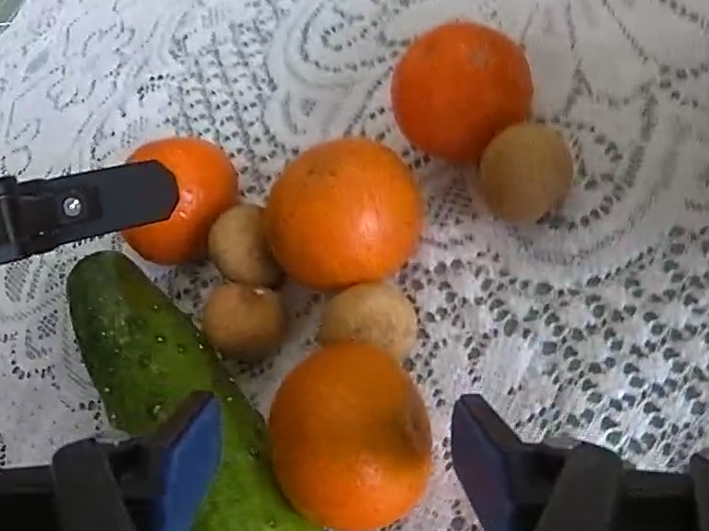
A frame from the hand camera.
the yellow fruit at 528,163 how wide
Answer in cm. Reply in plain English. From the image, the width of the yellow fruit at 528,163 is estimated at 2.6 cm.
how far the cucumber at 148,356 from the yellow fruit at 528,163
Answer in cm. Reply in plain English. The distance of the cucumber at 148,356 from the yellow fruit at 528,163 is about 12.0 cm.
